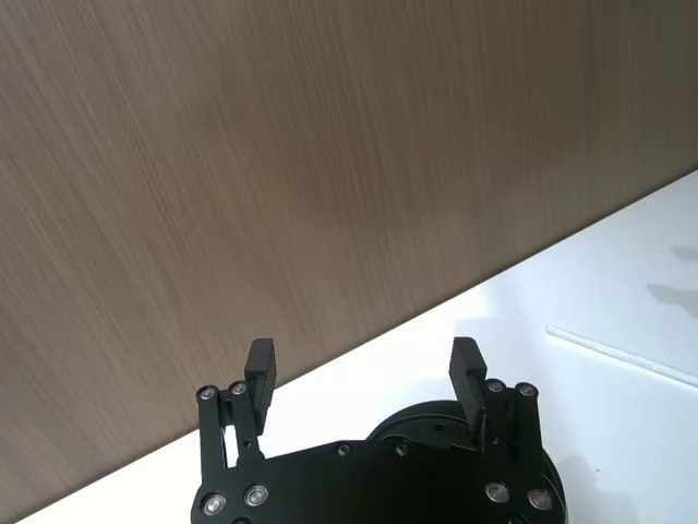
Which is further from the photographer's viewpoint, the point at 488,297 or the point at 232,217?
the point at 488,297

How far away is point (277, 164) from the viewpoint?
1.165ft

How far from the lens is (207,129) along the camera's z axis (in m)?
0.325

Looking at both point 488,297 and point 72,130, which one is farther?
point 488,297

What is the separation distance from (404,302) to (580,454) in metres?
0.218

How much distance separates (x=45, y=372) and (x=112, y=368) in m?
0.046

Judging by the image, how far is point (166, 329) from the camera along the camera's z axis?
0.357 m

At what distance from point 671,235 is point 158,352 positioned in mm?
546

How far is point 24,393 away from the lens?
1.065ft

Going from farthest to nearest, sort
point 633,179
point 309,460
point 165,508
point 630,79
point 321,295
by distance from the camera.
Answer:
point 633,179 > point 630,79 > point 321,295 > point 165,508 > point 309,460

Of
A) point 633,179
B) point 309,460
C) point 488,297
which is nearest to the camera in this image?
point 309,460

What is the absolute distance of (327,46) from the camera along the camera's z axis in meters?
0.344

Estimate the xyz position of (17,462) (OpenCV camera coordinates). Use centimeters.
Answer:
(-26.2, 15.7, 33.7)

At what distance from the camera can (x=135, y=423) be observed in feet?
1.210

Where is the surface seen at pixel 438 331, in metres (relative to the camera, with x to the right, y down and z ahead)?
(0.091, 0.067, 0.429)

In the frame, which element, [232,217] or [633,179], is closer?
[232,217]

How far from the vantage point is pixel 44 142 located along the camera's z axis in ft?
0.934

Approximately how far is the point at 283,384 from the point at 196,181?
20.9 cm

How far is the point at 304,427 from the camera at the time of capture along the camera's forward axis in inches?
14.23

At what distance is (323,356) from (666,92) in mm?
533

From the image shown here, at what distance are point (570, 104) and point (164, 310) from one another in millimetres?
469

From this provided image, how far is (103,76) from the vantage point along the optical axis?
0.944 ft

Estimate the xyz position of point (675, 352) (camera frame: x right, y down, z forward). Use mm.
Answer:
(255, 68, 331)
